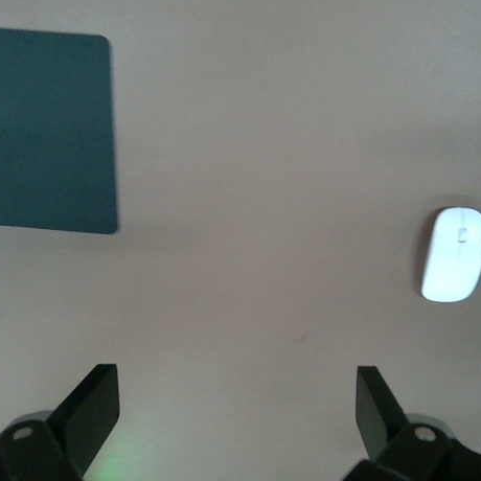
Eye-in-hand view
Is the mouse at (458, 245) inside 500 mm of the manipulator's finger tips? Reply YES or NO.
YES
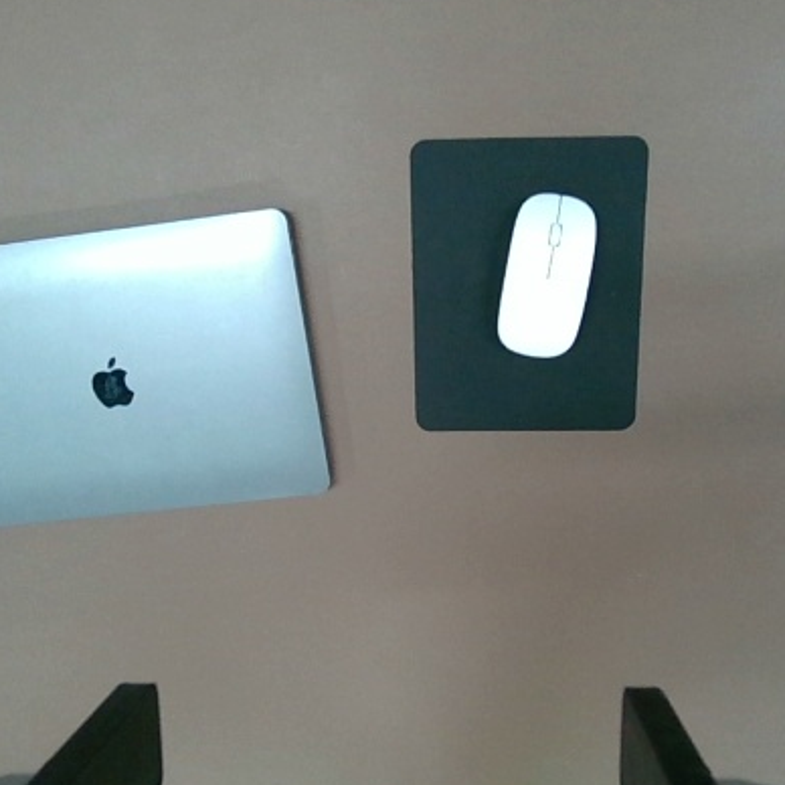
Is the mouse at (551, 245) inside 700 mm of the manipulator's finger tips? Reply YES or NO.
YES
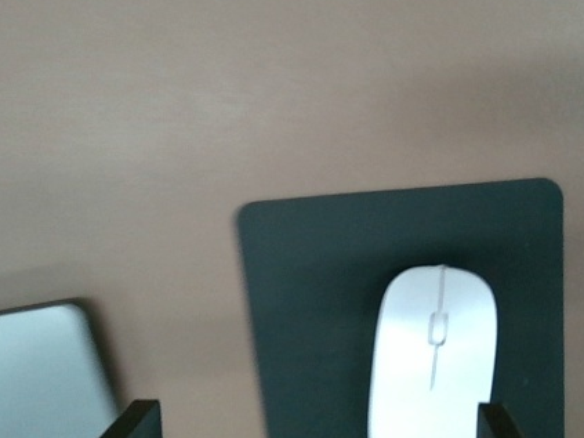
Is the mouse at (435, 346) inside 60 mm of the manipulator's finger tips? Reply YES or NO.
NO
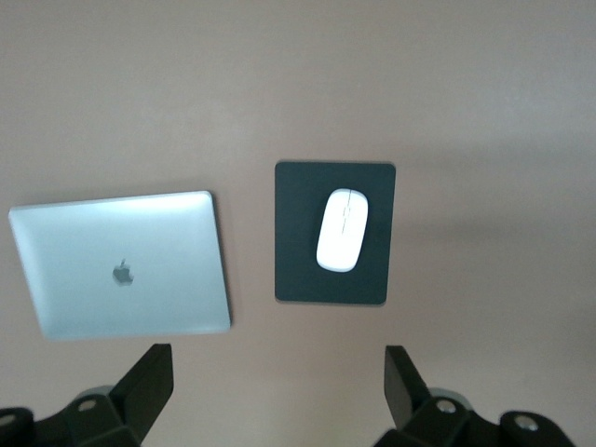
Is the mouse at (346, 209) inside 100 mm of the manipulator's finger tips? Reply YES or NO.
NO
